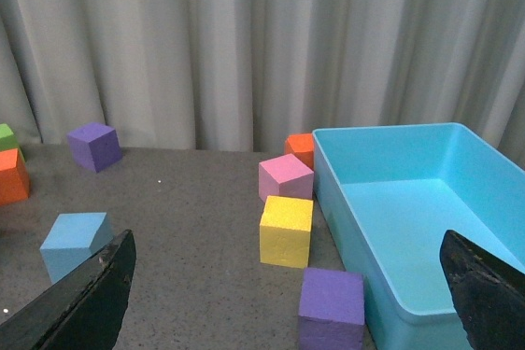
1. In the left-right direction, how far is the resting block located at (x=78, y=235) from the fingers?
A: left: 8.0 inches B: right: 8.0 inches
A: left: 8.0 inches
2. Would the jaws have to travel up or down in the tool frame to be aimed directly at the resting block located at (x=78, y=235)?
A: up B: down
B: down
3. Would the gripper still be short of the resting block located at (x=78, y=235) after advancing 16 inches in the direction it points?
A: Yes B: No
B: No
